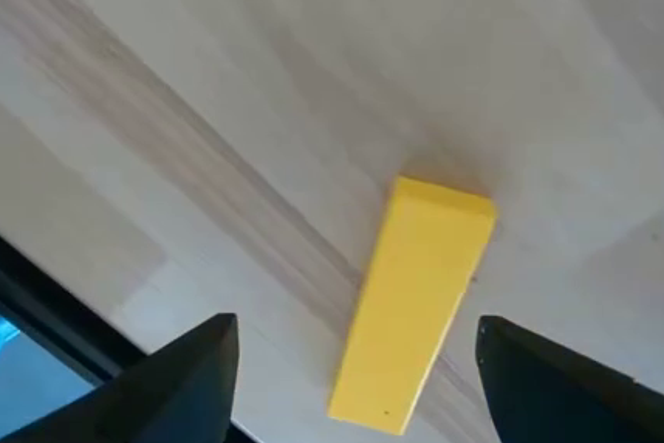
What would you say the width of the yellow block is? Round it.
3 cm.
